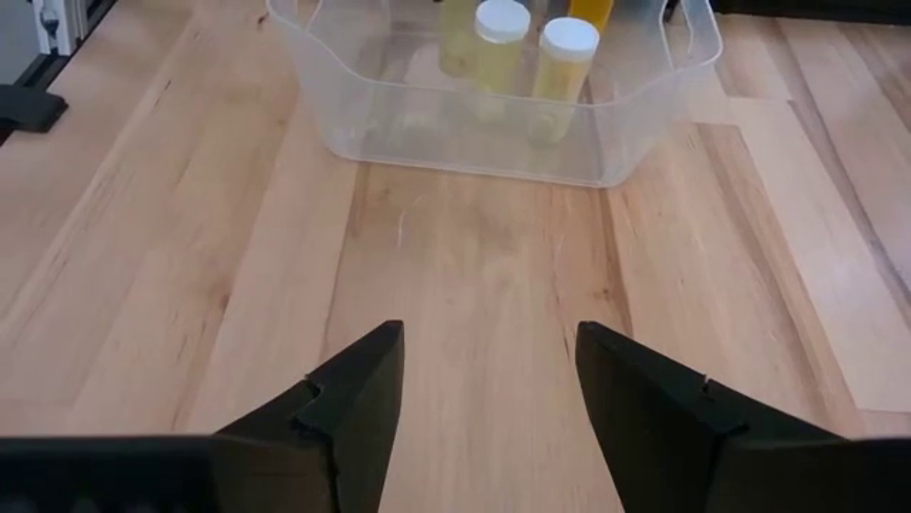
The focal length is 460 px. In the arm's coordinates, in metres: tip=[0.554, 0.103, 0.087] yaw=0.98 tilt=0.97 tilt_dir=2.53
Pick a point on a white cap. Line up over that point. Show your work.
White cap: at (571, 36)
Where the gripper would land: (470, 436)
Gap right in the picture: about 0.046 m
Gap up in the picture: about 0.165 m
Picture right, in the arm's axes = (cos(yaw), sin(yaw)) = (cos(0.98), sin(0.98)) = (0.557, 0.830)
Picture up, in the arm's axes = (-sin(yaw), cos(yaw)) = (-0.830, 0.557)
Move = gap right * picture right + gap up * picture up = 0.046 * (0.557, 0.830) + 0.165 * (-0.830, 0.557) = (-0.111, 0.130) m
Goal = tip + move = (0.554, 0.103) + (-0.111, 0.130) = (0.443, 0.233) m
Length of the move = sqrt((-0.111)^2 + 0.130^2) = 0.171 m
Lined up before the move (within 0.02 m)? 0.171 >= 0.02, so no
